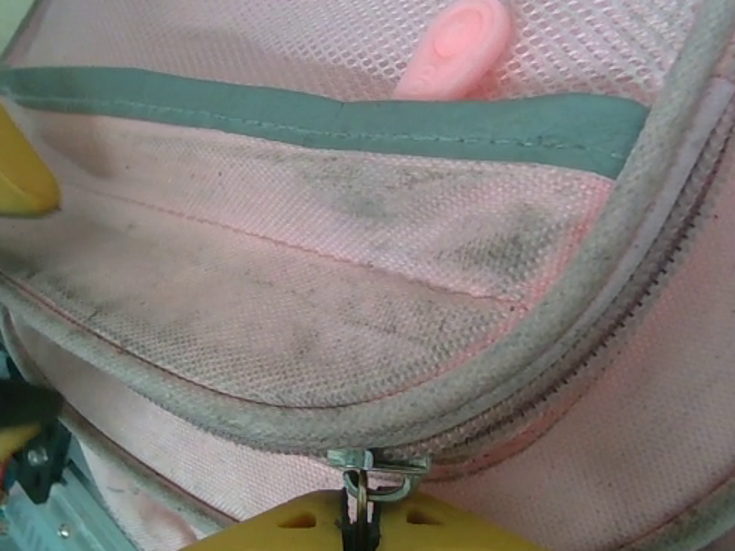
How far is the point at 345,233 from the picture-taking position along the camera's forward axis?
0.106m

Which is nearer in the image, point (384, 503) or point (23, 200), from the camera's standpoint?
point (384, 503)

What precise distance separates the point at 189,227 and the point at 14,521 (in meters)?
0.393

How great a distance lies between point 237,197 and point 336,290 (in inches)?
1.40

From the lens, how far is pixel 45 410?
130 millimetres

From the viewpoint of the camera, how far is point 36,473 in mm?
374

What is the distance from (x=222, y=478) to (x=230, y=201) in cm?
6.0

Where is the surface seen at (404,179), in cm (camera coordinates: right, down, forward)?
(0.6, -1.6, 10.1)

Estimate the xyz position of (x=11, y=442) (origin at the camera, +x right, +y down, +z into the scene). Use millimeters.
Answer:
(-76, 35, 123)

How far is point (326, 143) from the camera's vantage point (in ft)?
0.364

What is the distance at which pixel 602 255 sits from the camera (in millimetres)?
79

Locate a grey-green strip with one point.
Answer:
[335, 116]

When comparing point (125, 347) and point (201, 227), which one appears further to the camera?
point (201, 227)

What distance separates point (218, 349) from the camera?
0.102 m

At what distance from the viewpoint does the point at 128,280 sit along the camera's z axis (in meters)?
0.124

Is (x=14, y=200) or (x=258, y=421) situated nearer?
(x=258, y=421)

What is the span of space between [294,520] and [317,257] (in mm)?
47

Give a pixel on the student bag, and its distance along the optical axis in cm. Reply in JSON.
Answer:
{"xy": [335, 293], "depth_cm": 10.1}

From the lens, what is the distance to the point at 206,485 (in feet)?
0.425
